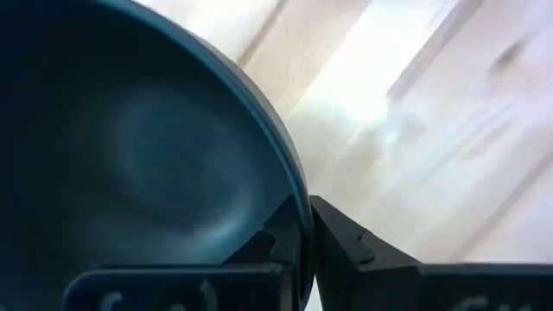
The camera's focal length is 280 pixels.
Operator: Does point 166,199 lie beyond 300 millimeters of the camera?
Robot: nope
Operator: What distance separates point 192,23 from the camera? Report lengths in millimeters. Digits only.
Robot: 198
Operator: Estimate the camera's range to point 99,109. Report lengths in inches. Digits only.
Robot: 4.6
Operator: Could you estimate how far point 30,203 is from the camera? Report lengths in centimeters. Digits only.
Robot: 12.0
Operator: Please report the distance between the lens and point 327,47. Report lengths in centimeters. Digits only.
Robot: 19.4
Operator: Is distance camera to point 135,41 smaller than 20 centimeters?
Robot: yep
